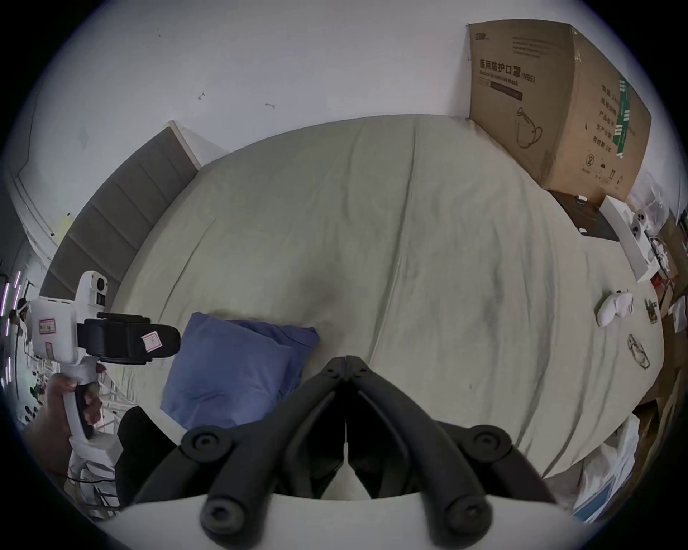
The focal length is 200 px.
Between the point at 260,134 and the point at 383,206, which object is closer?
the point at 383,206

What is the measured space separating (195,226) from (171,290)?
0.731 ft

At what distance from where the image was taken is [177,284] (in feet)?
1.235

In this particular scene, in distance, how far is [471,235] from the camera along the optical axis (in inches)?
11.62

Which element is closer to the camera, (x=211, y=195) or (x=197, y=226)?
(x=197, y=226)

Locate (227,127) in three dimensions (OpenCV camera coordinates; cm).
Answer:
(-60.7, -77.1, 76.3)

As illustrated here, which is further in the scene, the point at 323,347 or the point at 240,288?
the point at 240,288

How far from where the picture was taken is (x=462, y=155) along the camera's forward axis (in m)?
0.435

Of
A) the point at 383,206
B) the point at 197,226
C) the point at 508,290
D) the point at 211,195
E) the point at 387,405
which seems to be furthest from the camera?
the point at 211,195

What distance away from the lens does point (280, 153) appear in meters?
0.639

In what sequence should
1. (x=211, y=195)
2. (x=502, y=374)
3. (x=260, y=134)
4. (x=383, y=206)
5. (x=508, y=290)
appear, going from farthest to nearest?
(x=260, y=134) > (x=211, y=195) > (x=383, y=206) > (x=508, y=290) > (x=502, y=374)

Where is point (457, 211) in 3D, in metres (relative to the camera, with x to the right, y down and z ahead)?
(0.210, -0.119, 0.329)

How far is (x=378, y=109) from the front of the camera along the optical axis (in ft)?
2.320

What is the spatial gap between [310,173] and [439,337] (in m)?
0.485

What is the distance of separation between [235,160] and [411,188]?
0.818 meters

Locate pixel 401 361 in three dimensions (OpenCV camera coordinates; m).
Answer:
(0.068, 0.102, 0.221)

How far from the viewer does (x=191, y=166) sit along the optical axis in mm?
856

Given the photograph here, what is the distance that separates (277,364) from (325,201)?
1.067ft

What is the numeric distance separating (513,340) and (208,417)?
42.1cm

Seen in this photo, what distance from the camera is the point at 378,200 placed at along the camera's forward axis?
0.379 metres

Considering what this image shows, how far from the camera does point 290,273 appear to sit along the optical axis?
323 mm

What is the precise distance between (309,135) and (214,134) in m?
0.606

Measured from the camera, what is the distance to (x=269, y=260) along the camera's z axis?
0.349 meters
